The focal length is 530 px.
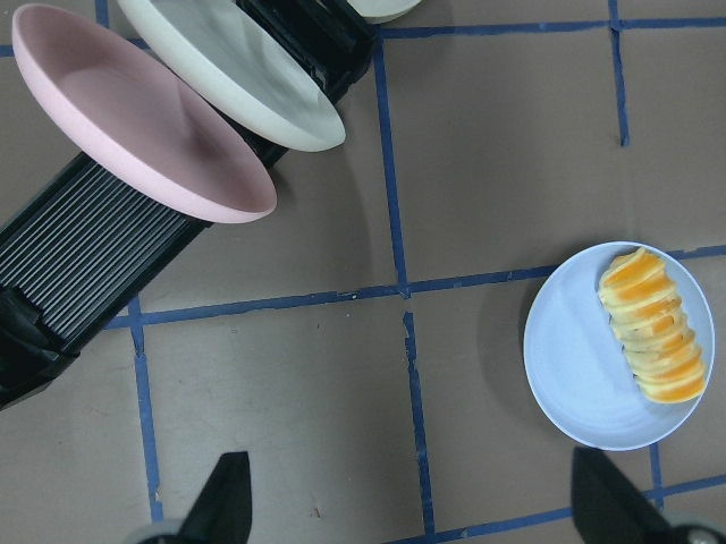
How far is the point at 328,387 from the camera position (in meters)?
0.485

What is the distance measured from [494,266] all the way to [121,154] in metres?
0.348

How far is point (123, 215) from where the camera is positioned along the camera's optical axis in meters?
0.447

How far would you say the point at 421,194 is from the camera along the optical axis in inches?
19.67

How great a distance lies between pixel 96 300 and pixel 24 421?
0.391 ft

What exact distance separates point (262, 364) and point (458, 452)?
0.205m

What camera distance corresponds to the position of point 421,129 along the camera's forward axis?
0.500m

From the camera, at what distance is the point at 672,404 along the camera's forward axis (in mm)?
524

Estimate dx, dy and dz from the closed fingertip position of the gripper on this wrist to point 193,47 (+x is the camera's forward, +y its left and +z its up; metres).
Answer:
(0.125, 0.106, 0.181)

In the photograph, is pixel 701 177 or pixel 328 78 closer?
pixel 328 78

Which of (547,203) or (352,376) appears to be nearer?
(352,376)

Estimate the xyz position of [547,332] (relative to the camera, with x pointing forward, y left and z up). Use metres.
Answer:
(0.516, -0.178, -0.057)

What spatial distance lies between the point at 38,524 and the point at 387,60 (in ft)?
1.685

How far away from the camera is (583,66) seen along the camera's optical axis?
20.71 inches

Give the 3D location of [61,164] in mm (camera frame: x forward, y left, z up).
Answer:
(447, 259, 93)

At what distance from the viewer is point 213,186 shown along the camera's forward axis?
0.373m

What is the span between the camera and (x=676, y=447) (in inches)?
21.37

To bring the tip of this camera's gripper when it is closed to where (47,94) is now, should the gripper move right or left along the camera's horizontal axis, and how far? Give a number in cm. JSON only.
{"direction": "left", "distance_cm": 17.9}

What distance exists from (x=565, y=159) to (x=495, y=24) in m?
0.148

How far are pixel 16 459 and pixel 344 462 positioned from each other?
0.280 meters

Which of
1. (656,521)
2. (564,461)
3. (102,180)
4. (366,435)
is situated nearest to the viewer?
(656,521)

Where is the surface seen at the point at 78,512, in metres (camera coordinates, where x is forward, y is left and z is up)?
(0.451, 0.247, -0.206)

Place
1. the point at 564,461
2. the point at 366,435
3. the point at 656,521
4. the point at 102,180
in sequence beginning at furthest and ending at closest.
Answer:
the point at 564,461 → the point at 366,435 → the point at 102,180 → the point at 656,521

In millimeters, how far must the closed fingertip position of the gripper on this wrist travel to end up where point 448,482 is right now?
377

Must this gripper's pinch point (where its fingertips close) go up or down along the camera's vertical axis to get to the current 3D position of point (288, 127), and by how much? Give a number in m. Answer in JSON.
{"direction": "up", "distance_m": 0.148}

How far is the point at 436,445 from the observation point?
50.1 centimetres
